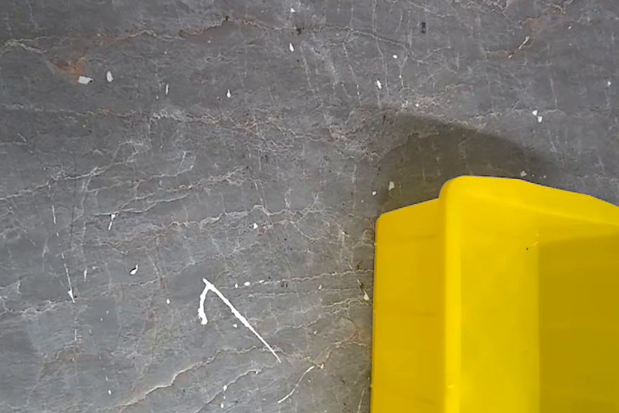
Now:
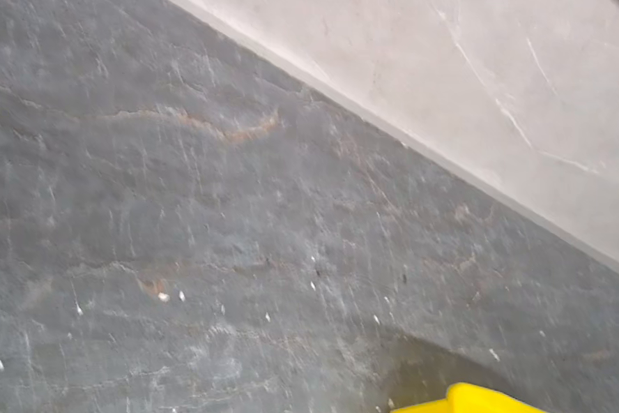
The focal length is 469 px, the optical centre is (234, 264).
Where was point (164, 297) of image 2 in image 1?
[85, 81]
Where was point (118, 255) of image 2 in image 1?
[15, 29]
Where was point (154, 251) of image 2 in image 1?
[64, 18]
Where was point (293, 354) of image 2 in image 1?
[263, 138]
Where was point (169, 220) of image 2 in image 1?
out of view
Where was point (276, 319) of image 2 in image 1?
[239, 95]
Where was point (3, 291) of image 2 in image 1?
out of view
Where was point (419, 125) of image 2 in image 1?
out of view
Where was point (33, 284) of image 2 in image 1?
out of view
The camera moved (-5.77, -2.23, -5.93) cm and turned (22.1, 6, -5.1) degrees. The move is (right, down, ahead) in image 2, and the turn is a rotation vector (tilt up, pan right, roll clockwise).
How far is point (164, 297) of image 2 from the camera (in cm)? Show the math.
In image 1: (85, 81)
Lens distortion: small, but non-square pixels can throw off triangulation
Depth ≈ 32.8 cm
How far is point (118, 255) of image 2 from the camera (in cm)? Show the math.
In image 1: (15, 29)
Lens distortion: small, but non-square pixels can throw off triangulation
Depth ≈ 32.3 cm
